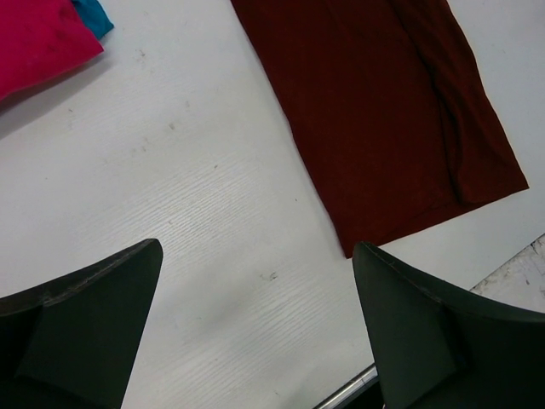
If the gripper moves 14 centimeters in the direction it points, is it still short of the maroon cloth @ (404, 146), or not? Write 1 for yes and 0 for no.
1
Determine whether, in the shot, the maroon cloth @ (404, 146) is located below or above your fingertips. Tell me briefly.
In the shot, the maroon cloth @ (404, 146) is above the fingertips.
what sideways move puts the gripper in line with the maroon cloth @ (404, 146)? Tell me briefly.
16.2 centimeters right, approximately.
